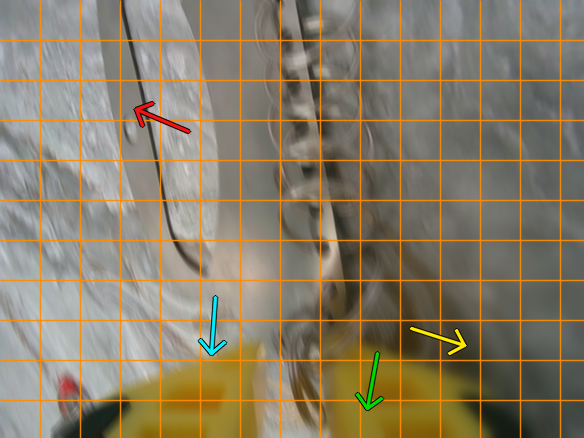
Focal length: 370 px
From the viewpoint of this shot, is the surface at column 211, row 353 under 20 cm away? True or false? true
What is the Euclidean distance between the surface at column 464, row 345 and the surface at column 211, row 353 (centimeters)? around 8.3 cm
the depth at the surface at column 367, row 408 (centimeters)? around 6.1 cm
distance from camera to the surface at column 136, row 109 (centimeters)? around 12.6 cm
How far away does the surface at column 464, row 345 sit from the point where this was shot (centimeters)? around 8.1 cm
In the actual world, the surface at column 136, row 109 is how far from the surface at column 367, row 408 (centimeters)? around 11.6 cm
